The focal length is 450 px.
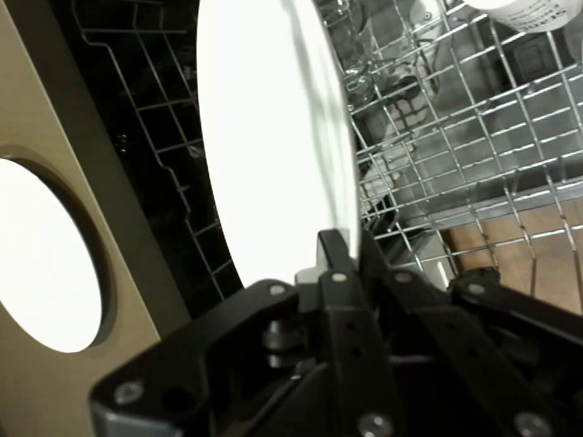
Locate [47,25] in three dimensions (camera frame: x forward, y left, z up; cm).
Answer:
(36.7, 20.6, 16.4)

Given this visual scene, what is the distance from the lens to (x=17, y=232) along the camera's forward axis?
41.0 cm

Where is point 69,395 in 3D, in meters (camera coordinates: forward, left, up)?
(0.516, 0.264, -0.211)

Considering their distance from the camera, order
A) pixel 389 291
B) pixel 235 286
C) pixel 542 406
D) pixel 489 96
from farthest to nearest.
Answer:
pixel 235 286 > pixel 489 96 > pixel 389 291 > pixel 542 406

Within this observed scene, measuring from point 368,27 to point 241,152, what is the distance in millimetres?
364

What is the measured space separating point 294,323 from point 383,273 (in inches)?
1.31

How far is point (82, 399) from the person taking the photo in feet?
1.642

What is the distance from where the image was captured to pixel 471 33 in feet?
1.608

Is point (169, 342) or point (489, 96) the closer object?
point (169, 342)

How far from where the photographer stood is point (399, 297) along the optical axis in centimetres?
12.1

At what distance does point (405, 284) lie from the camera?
5.00 inches

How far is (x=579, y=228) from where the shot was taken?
498mm

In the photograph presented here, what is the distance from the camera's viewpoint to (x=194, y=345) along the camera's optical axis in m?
0.097

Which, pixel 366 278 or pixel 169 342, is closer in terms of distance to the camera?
pixel 169 342

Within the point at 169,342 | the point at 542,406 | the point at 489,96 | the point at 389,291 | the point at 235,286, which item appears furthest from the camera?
the point at 235,286

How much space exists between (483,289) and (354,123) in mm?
465

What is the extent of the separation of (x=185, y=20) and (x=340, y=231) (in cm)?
57.5

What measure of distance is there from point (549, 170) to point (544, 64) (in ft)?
0.365

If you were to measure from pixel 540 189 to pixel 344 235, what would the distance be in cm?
42.5

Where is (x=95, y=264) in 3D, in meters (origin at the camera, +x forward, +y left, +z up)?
(0.394, 0.177, -0.042)

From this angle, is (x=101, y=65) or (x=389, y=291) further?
(x=101, y=65)

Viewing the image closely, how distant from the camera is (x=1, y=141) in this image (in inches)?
16.08

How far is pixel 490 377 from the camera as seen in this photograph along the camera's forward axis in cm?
8.2
